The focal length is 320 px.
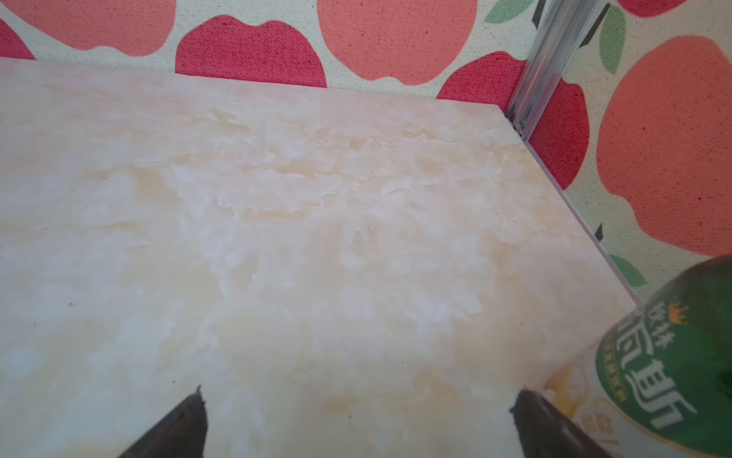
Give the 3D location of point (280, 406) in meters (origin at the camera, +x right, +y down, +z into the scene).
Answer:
(-0.042, 0.081, 0.156)

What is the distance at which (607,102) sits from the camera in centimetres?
34.0

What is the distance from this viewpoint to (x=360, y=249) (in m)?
0.228

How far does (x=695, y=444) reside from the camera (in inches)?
3.81

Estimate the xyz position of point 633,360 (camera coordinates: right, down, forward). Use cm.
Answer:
(9.5, 4.4, 11.5)

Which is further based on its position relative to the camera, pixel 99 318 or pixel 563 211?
pixel 563 211

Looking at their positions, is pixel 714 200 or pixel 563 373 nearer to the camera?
pixel 563 373

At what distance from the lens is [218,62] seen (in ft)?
1.275

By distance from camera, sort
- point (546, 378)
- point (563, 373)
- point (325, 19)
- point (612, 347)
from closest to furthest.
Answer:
point (612, 347) < point (563, 373) < point (546, 378) < point (325, 19)

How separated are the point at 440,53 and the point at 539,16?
0.398 ft

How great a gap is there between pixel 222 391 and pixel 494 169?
286 mm

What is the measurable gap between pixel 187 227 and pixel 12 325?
0.310 ft

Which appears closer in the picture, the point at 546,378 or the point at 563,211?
the point at 546,378

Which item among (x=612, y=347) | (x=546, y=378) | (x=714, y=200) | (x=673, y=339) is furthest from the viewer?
(x=714, y=200)

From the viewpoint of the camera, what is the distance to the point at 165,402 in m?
0.150

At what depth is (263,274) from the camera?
0.203m

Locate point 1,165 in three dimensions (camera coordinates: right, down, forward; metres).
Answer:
(-0.267, -0.043, 0.229)

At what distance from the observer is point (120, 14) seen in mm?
348

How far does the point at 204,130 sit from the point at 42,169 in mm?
118

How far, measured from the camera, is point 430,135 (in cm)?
34.4

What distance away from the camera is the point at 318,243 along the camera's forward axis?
0.225 m

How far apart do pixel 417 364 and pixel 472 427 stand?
0.038m

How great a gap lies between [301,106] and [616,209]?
0.339m
